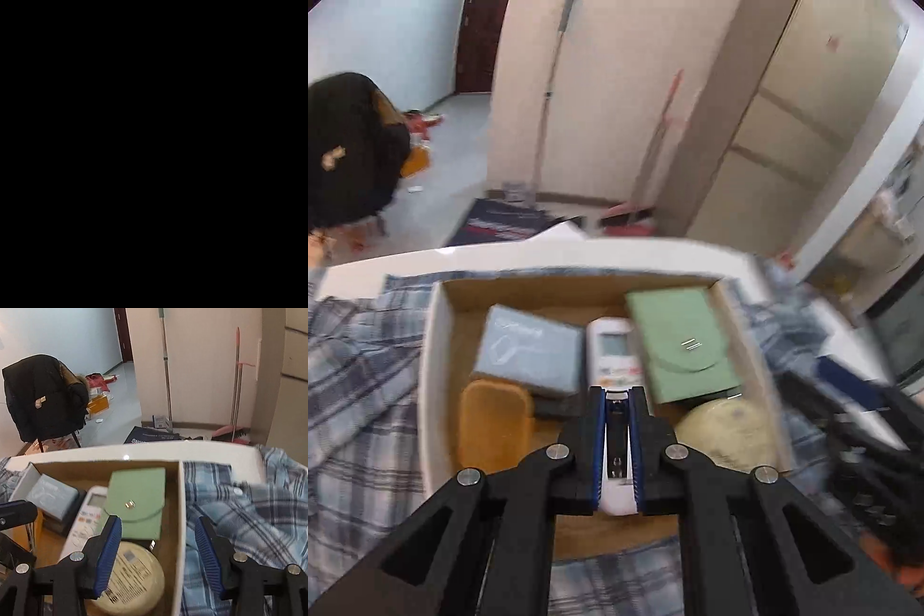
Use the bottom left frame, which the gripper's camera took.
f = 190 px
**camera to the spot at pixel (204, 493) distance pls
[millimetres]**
About 236 mm.

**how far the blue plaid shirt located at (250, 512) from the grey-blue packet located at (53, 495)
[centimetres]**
roughly 24.6 cm

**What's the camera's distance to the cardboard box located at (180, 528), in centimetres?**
About 17.5 cm from the camera.

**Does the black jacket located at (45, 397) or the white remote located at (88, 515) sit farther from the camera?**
The farther one is the black jacket.

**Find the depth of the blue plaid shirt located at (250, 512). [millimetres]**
Depth: 198 mm.

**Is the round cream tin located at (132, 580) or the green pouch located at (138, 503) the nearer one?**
The round cream tin is closer.

